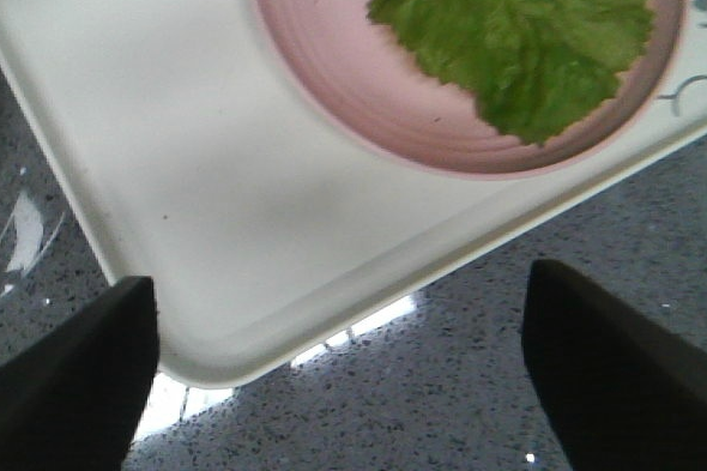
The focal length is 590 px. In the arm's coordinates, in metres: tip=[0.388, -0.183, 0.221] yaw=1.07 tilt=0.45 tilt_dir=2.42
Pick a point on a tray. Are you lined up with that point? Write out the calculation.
Tray: pixel (210, 183)
Going straight down, the gripper lands at: (297, 245)
Error right in the picture ≈ -0.039 m
Error up in the picture ≈ 0.027 m
Picture right, in the arm's axes = (cos(yaw), sin(yaw)) = (cos(1.07), sin(1.07)) = (0.480, 0.877)
Picture up, in the arm's axes = (-sin(yaw), cos(yaw)) = (-0.877, 0.480)
Move = error right * picture right + error up * picture up = -0.039 * (0.480, 0.877) + 0.027 * (-0.877, 0.480) = (-0.042, -0.021) m
Target = tip + move = (0.388, -0.183) + (-0.042, -0.021) = (0.346, -0.204) m
Distance to move = sqrt((-0.042)^2 + (-0.021)^2) = 0.047 m
Lined up (within 0.02 m)? 0.047 >= 0.02, so no
